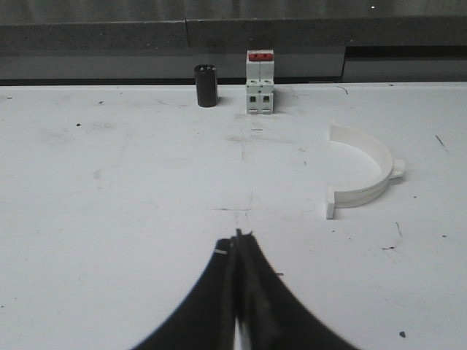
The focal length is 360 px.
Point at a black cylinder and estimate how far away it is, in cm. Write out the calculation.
Location: (206, 84)
Edges: (205, 64), (205, 107)
Apparent size = 107 − 64 = 43 px
True size ≈ 5.7 cm
Distance = focal length × true size ÷ apparent size = 360 × 5.7 ÷ 43 = 47.7 cm
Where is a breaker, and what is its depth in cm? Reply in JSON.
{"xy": [260, 82], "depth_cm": 45.5}
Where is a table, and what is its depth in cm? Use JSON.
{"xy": [131, 189], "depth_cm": 36.4}
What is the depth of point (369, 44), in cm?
49.5
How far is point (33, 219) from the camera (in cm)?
33.4
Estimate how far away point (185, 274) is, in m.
0.28
